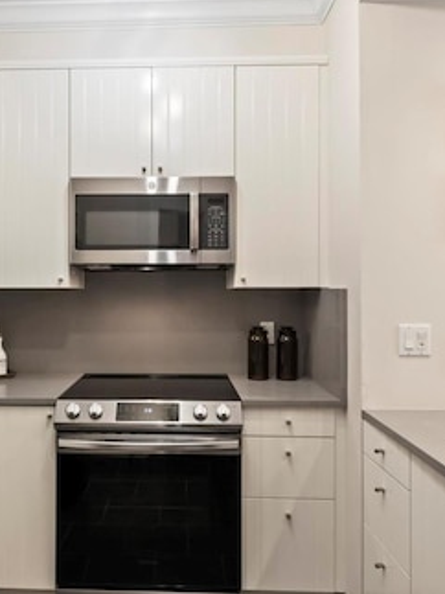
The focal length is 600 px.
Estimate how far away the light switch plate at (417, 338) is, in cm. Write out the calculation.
Edge pixels: (397, 340), (432, 340)
Physical size ≈ 12.2 cm
Size in pixels = 432 - 397 = 35 px
Distance = focal length × physical size / size in pixels = 600 × 12.2 / 35 = 209.1 cm
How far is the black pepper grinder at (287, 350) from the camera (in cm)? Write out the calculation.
Edge pixels: (287, 325), (287, 381)
Physical size ≈ 26.3 cm
Size in pixels = 381 - 325 = 56 px
Distance = focal length × physical size / size in pixels = 600 × 26.3 / 56 = 281.8 cm
